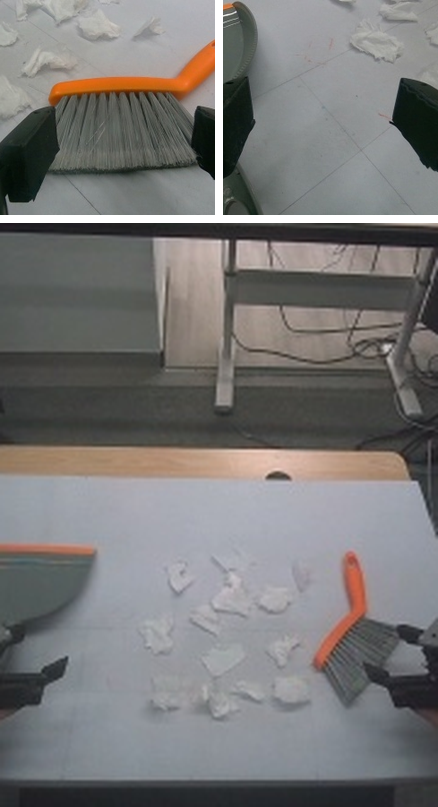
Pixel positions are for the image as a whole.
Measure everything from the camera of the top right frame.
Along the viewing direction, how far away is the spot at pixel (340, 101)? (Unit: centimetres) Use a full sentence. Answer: In camera coordinates, the spot at pixel (340, 101) has a depth of 19 centimeters.
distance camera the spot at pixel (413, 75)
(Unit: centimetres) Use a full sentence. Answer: Measured from the camera, the spot at pixel (413, 75) is 22 centimeters away.
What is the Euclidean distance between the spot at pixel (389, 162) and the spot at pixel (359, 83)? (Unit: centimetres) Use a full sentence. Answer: As the crow flies, the spot at pixel (389, 162) to the spot at pixel (359, 83) is 8 centimeters.
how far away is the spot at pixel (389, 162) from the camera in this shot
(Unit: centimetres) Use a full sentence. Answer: The range from the camera to the spot at pixel (389, 162) is 17 centimeters.
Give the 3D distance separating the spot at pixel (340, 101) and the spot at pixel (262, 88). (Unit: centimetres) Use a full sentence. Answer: A string stretched from the spot at pixel (340, 101) to the spot at pixel (262, 88) would measure 8 centimeters.
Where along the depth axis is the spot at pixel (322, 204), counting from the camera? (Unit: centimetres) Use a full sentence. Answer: Measured from the camera, the spot at pixel (322, 204) is 14 centimeters away.
